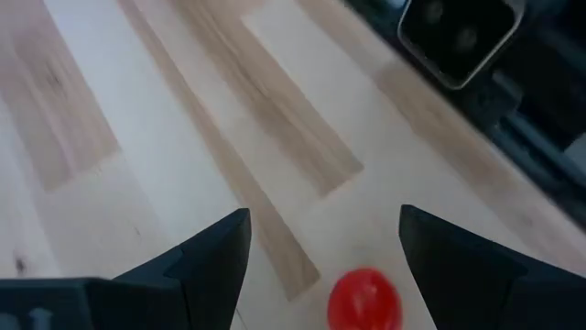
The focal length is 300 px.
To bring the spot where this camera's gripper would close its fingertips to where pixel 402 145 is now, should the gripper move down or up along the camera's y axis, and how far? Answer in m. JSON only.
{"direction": "up", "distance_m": 0.030}

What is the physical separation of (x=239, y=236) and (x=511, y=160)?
12.4 centimetres

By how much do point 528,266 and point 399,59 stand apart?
0.397ft

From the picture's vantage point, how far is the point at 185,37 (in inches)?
6.54

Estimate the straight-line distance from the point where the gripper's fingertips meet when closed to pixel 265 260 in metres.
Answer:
0.032

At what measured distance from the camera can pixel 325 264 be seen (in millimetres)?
120

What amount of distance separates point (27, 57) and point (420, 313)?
0.238 meters

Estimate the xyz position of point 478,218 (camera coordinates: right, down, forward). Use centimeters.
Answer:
(7.7, 2.1, 12.4)

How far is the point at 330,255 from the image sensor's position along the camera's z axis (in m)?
0.122

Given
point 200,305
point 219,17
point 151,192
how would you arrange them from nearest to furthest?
point 200,305, point 151,192, point 219,17

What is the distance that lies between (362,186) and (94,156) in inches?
5.02

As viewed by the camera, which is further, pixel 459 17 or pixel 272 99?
pixel 272 99

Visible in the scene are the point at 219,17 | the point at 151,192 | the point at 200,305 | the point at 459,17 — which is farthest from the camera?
the point at 219,17

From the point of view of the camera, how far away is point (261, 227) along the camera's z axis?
0.416ft

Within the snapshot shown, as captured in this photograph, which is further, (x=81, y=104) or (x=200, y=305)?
(x=81, y=104)

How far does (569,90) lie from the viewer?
106 millimetres

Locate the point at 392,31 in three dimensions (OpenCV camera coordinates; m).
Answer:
(0.051, -0.073, 0.157)

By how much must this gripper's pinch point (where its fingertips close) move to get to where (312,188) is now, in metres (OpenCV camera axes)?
(-0.003, -0.010, 0.022)

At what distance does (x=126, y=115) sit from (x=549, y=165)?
202 mm

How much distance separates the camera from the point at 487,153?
13.4cm

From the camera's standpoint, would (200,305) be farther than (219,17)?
No

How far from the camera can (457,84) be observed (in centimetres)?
12.9

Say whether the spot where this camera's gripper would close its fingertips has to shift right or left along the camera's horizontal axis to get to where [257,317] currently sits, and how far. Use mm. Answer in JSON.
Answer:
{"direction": "left", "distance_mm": 25}

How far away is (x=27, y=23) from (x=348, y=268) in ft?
0.746

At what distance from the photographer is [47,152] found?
0.470 ft

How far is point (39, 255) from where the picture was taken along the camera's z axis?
126mm

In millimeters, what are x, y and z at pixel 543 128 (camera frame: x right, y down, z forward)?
(113, -18, 134)
